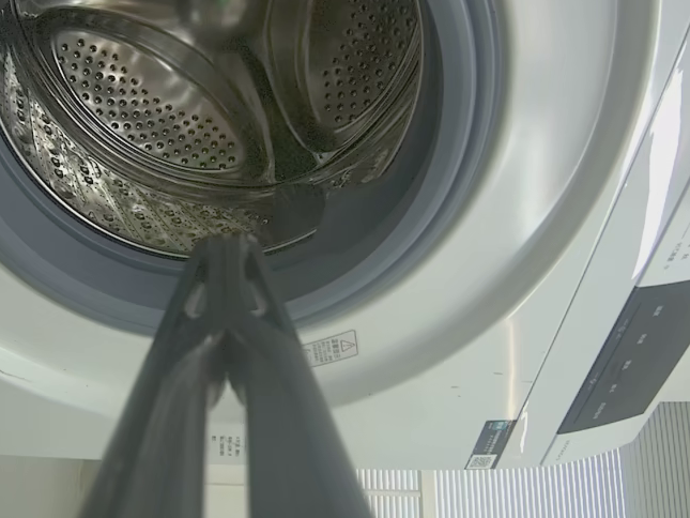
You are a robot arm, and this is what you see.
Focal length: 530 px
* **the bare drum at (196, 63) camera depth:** 645 mm
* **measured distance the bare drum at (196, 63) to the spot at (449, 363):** 480 mm
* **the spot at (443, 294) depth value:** 394 mm
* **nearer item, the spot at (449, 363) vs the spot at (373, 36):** the spot at (449, 363)
